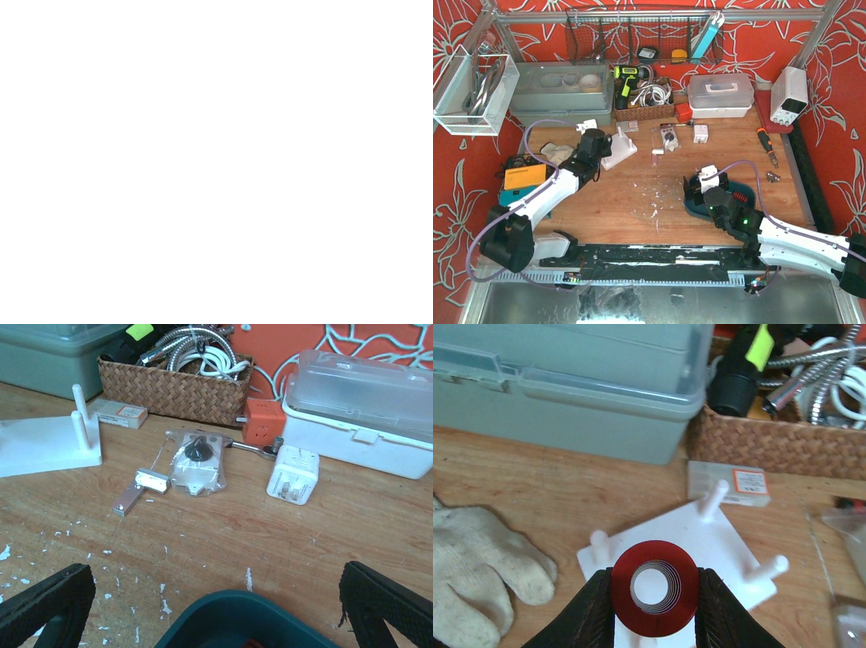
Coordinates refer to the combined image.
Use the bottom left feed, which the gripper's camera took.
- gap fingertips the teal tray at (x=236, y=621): 13.9 cm.
